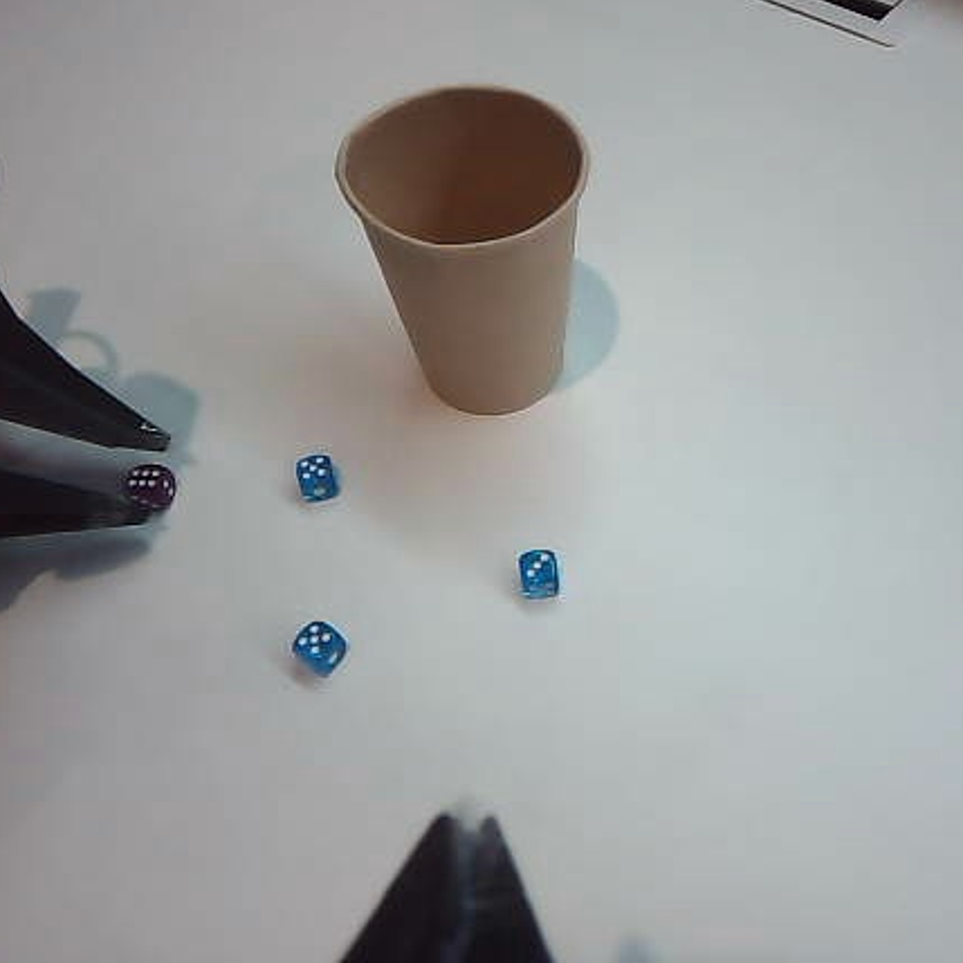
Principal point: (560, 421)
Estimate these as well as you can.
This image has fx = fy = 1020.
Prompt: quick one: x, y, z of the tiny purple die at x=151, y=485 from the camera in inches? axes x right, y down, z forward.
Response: -5.4, 0.9, 13.5

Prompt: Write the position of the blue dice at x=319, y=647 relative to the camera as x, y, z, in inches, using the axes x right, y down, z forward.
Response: -2.8, 2.7, 12.0

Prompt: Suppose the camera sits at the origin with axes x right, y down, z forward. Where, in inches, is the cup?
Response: -1.3, -3.3, 13.8

